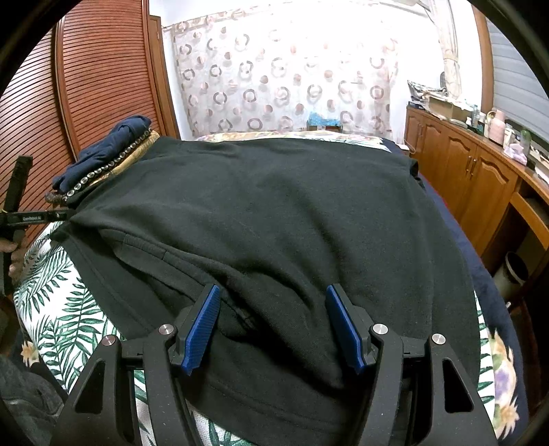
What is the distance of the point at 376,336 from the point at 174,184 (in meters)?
0.257

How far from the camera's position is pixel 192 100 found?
179.0 cm

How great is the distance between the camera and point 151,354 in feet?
0.186

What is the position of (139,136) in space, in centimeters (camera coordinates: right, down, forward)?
(-28.9, -20.5, 35.2)

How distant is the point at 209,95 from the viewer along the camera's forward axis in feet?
5.729

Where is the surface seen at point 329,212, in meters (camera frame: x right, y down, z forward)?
(0.042, -0.015, 0.159)

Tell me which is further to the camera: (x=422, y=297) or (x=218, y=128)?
(x=218, y=128)

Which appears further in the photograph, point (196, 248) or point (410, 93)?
point (410, 93)

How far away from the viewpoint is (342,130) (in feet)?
5.835

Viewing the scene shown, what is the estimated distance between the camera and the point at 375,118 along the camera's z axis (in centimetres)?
164.9

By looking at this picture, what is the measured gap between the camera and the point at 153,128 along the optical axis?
1042mm

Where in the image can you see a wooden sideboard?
(480, 185)

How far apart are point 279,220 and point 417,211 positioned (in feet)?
0.399

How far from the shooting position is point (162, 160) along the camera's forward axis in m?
0.306

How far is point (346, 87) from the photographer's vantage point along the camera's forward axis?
154.0 centimetres

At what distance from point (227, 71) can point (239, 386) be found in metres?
2.232

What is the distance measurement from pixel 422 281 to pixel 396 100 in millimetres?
2211

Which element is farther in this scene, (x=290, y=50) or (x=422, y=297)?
(x=290, y=50)
